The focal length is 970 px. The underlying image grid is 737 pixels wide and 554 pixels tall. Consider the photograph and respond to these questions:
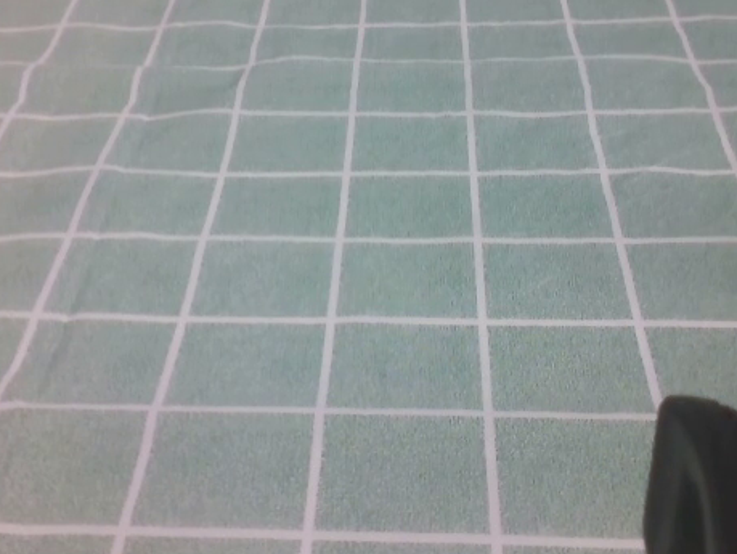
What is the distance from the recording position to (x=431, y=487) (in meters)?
0.250

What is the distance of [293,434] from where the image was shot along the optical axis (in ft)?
0.867

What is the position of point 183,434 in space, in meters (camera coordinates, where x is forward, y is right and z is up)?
(0.266, -0.051, -0.043)

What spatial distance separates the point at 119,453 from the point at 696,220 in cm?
19.6

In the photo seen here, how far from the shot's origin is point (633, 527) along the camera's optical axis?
0.240 m

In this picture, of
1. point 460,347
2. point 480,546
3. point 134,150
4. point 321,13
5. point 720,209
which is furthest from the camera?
point 321,13

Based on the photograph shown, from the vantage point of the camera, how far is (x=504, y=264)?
31.1 cm

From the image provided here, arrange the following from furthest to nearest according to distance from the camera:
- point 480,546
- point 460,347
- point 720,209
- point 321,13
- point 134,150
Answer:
1. point 321,13
2. point 134,150
3. point 720,209
4. point 460,347
5. point 480,546

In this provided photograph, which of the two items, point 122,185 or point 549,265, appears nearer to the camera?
point 549,265

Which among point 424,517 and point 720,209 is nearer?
point 424,517

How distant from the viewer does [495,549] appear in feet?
0.777

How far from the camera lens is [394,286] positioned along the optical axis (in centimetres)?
30.6

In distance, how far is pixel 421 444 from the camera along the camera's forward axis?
10.26 inches

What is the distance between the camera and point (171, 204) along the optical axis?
34.0cm

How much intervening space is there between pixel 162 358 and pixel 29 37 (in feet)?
0.712

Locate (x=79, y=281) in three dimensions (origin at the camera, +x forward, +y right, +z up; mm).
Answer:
(313, -93, -2)

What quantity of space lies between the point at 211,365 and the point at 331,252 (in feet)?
0.193

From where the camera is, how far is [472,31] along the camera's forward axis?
16.58 inches

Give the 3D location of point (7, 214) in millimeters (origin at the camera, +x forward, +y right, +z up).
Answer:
(340, -127, 22)

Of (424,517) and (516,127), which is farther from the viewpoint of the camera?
(516,127)

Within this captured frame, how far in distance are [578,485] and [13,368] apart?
0.539 ft

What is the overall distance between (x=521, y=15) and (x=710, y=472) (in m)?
0.365

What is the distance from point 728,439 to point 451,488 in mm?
157
